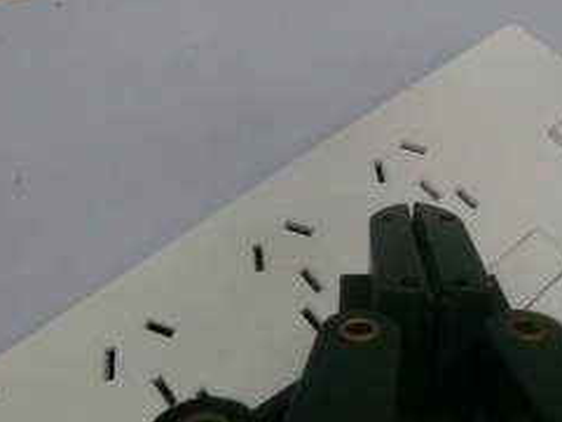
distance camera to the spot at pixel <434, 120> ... 16 centimetres
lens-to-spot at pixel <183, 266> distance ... 14 centimetres
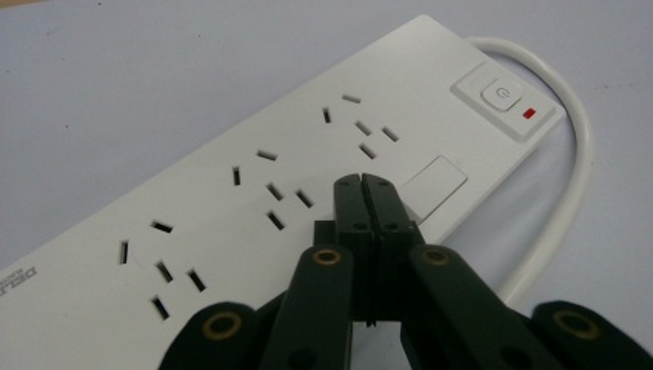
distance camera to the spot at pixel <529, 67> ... 19 centimetres
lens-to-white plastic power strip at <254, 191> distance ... 12 centimetres
